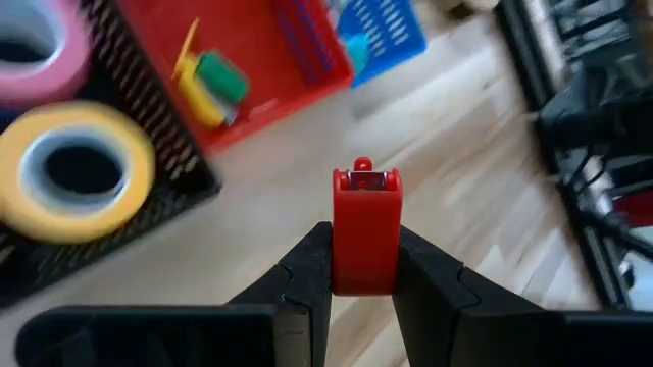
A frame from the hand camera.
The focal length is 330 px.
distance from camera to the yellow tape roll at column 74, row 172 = 0.177 metres
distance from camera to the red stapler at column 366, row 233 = 0.085 metres
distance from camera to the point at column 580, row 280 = 0.560 metres
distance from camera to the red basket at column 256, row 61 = 0.252 metres
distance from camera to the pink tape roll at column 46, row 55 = 0.158 metres
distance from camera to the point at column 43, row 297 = 0.180 metres
